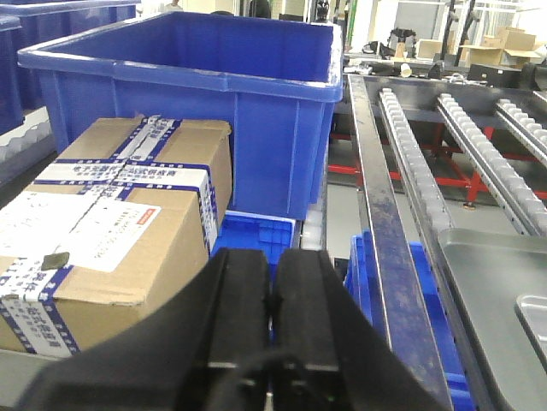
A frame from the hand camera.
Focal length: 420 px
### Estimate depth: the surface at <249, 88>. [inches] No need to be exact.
17

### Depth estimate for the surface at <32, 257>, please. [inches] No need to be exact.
11

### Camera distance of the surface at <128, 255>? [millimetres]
286

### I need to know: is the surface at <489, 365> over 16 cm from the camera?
Yes.

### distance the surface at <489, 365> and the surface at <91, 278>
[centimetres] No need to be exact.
31

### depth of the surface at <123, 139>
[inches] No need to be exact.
17

